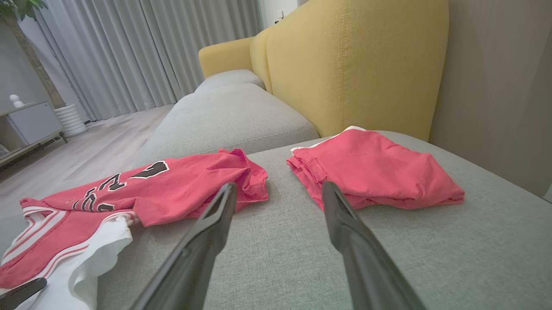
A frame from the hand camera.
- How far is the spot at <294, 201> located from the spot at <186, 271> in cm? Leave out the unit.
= 20.3
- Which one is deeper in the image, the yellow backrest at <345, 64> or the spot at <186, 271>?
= yellow backrest at <345, 64>
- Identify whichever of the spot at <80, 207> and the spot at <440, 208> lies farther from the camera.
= spot at <80, 207>
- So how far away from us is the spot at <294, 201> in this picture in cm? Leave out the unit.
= 26.1
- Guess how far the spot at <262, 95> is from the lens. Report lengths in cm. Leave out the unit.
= 97.8
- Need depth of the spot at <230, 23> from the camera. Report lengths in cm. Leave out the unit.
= 295.8
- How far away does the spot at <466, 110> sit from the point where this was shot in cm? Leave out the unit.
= 51.9
